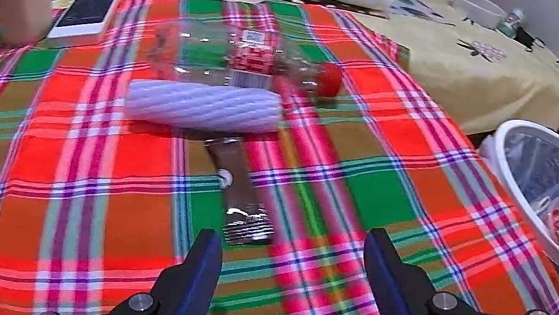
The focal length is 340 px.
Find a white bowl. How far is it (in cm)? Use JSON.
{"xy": [478, 7], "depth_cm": 99.3}
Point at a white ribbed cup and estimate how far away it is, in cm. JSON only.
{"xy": [203, 104], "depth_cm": 22.7}
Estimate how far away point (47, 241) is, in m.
0.15
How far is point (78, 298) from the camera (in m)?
0.14
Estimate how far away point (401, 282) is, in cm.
8.6
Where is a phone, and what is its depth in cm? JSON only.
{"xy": [85, 13], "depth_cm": 33.8}
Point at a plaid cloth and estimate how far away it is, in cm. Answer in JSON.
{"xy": [25, 203], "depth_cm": 16.3}
